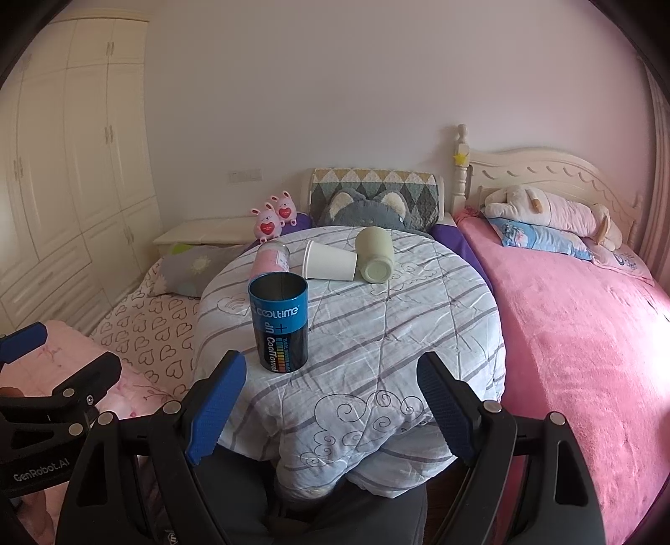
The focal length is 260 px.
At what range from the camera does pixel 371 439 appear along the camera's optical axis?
0.913 feet

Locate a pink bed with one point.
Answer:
(587, 336)

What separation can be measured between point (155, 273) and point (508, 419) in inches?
67.74

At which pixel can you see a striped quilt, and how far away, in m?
(398,327), 0.362 m

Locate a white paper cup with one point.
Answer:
(329, 261)

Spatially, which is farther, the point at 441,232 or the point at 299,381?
the point at 441,232

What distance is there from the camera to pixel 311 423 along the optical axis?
26.9 centimetres

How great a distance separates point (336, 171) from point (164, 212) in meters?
1.530

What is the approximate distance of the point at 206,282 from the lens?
115.7 cm

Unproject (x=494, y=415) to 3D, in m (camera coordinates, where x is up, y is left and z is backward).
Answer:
(-0.043, -0.055, -0.066)

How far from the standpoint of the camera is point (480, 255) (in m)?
0.892

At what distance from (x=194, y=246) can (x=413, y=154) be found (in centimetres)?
134.0

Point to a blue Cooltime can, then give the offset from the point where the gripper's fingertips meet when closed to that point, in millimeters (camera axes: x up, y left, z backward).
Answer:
[281, 320], offset (3, 51, -130)

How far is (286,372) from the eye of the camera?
30.6 cm

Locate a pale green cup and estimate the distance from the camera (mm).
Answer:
(375, 254), 444 mm

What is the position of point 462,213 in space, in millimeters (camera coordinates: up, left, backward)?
(407, -727, -1253)

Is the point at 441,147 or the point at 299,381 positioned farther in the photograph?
the point at 441,147

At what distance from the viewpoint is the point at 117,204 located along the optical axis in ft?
4.460

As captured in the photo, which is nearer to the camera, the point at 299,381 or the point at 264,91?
the point at 299,381

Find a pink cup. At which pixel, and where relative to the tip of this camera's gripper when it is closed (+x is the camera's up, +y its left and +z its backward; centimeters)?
(272, 259), offset (8.4, 9.9, -30.1)

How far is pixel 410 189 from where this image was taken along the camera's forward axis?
3.892 feet

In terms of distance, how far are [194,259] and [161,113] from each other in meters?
1.311

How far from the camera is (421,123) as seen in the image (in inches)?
44.00
